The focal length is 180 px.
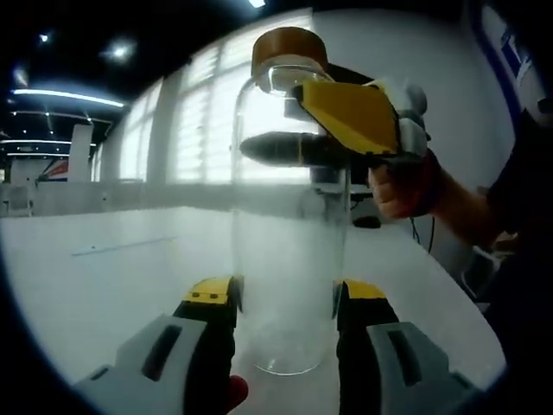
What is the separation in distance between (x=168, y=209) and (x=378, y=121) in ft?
3.57

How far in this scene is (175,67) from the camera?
6.310ft

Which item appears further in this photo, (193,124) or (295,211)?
(193,124)

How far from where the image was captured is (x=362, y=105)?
6.8 cm

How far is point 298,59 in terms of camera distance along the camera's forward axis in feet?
0.26

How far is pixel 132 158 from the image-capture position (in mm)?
2303

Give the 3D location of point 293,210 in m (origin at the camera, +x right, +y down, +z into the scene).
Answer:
(0.005, 0.003, 0.079)

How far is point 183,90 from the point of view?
5.864 feet

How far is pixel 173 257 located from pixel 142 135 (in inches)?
122.05

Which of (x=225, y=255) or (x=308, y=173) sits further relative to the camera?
(x=225, y=255)

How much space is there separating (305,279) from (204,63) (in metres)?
2.63

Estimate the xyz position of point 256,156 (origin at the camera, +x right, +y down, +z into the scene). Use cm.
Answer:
(-1.2, -2.1, 8.0)

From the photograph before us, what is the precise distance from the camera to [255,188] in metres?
0.08

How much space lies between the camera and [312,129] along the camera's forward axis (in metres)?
0.08

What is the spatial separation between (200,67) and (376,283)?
2.68 metres

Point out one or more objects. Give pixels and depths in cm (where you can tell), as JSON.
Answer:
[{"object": "brown lid", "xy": [289, 47], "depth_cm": 7.9}, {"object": "white tabletop", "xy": [104, 285]}, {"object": "clear glass cup", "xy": [288, 259]}]

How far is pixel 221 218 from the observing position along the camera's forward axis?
72.6cm

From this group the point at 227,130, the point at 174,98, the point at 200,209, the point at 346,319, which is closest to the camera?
the point at 346,319
